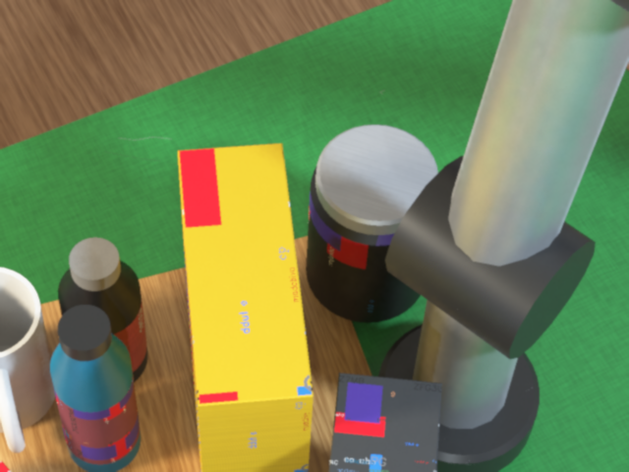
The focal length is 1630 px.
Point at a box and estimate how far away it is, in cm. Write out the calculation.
Pixel: (245, 311)
Opposite edges: (189, 315), (302, 306)
Size in pixels = sqrt((302 - 189)^2 + (315 - 306)^2) = 113 px
Actual size ≈ 6.1 cm
Depth = focal length * actual size / size in pixels = 1630 * 6.1 / 113 = 88.0 cm
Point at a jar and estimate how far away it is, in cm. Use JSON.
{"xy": [363, 219], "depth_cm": 100.3}
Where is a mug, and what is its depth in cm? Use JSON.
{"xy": [23, 359], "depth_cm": 98.8}
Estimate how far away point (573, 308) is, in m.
1.120
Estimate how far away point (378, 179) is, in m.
1.019
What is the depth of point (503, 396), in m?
1.019
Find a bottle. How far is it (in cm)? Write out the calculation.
Pixel: (94, 391)
Opposite edges: (55, 394), (133, 383)
Size in pixels = sqrt((133 - 55)^2 + (394 - 383)^2) = 79 px
Actual size ≈ 4.6 cm
Depth = focal length * actual size / size in pixels = 1630 * 4.6 / 79 = 94.9 cm
